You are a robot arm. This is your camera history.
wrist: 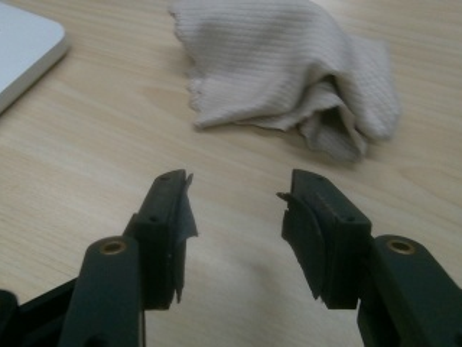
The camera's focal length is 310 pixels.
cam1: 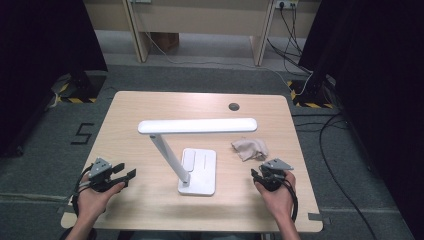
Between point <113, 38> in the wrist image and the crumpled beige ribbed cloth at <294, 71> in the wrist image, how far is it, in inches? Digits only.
5.2
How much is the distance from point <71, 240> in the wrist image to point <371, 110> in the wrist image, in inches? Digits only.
5.9
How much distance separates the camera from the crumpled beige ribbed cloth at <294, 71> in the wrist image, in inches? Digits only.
6.0
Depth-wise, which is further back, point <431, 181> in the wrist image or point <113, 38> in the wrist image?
point <113, 38> in the wrist image
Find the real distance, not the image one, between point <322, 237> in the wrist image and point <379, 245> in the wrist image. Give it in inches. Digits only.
0.5
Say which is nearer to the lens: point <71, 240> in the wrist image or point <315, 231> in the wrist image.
point <315, 231> in the wrist image
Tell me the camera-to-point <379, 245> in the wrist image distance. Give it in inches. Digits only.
2.7
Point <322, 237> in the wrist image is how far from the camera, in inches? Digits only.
3.0
